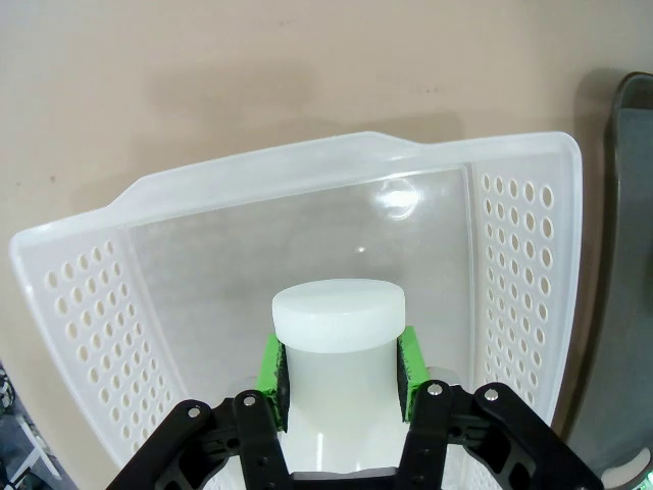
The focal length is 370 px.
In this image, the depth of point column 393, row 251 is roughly 18.3 cm.
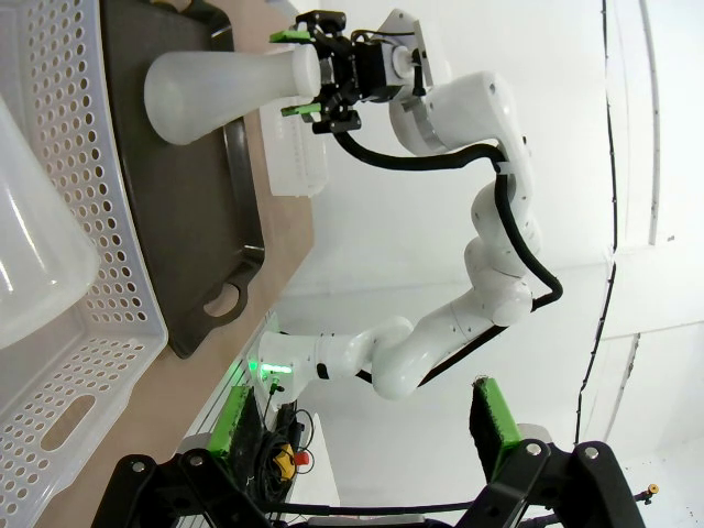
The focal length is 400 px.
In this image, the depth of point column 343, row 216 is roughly 175.5 cm.
